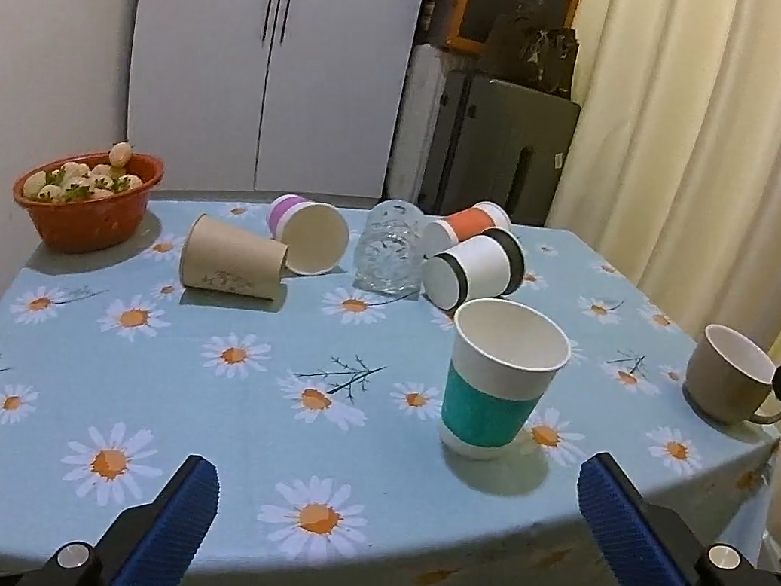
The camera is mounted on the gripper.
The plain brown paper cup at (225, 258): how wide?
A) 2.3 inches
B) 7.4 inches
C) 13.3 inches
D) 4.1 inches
A
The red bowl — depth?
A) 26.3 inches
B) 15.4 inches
B
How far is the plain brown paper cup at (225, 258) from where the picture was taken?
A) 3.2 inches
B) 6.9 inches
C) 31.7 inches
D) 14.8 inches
D
